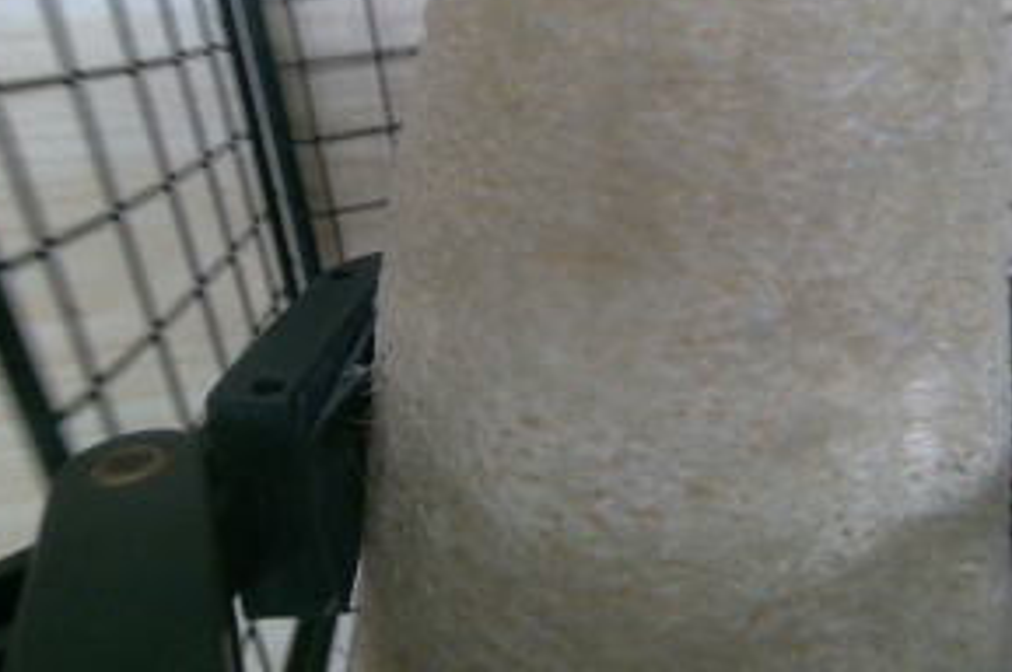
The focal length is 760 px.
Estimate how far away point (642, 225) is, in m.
0.061
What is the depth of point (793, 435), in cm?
6.1
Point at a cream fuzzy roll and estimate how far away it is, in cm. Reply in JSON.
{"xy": [691, 463], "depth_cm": 6.0}
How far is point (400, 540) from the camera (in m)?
0.069
